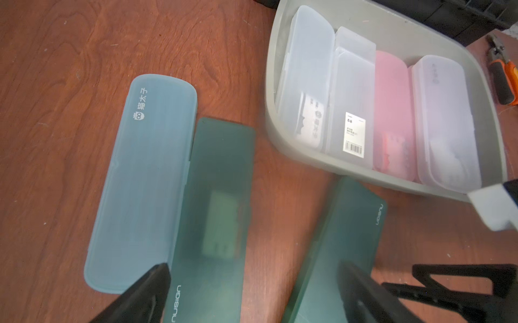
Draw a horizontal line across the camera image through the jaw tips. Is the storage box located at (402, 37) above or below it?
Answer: The storage box located at (402, 37) appears above the jaw tips in the camera image.
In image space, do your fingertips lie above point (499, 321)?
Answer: Yes.
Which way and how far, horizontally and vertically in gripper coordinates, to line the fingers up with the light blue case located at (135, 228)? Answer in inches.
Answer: Shift 4.6 in left and 1.6 in down.
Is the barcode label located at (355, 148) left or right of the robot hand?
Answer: Right, judging by the image.
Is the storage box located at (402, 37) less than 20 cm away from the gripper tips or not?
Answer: no
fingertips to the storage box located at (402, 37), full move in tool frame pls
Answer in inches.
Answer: The gripper should go 9.6 in right, 5.2 in up and 11.7 in forward.
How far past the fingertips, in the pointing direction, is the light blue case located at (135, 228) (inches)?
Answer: 2.7 in more.
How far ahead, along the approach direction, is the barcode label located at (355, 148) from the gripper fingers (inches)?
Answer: Close to 6.3 in.
